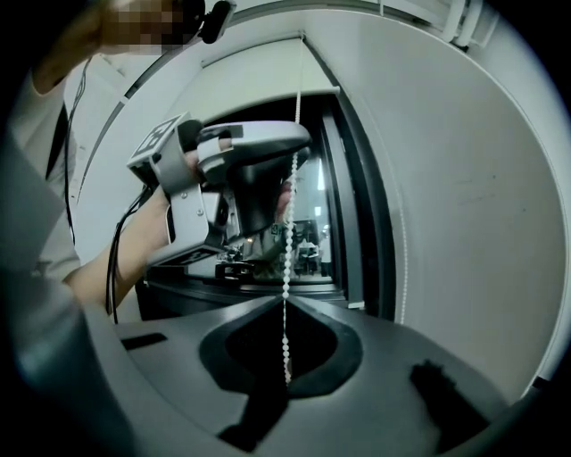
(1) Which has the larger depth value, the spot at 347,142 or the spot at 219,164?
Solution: The spot at 347,142.
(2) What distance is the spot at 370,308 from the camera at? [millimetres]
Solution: 213 mm.
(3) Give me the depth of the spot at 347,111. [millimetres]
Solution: 253 mm.
